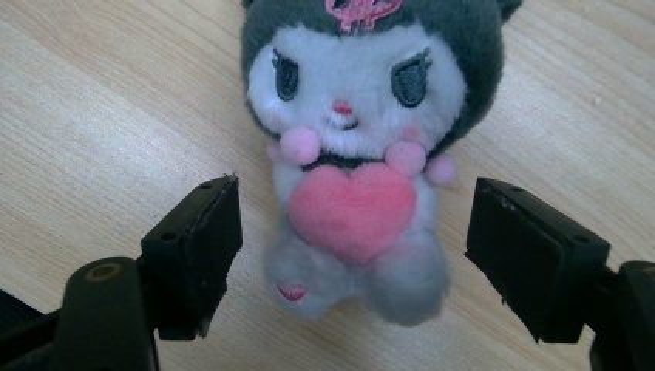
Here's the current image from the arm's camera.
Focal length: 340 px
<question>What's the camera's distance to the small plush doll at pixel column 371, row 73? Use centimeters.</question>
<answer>Around 7.8 centimeters.</answer>
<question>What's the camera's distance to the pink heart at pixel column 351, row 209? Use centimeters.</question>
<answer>Around 7.9 centimeters.</answer>
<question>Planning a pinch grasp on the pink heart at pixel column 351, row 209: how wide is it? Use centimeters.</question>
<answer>My estimate is 2.7 centimeters.</answer>
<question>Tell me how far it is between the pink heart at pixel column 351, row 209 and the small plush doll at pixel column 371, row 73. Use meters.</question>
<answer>I'd say 0.032 meters.</answer>
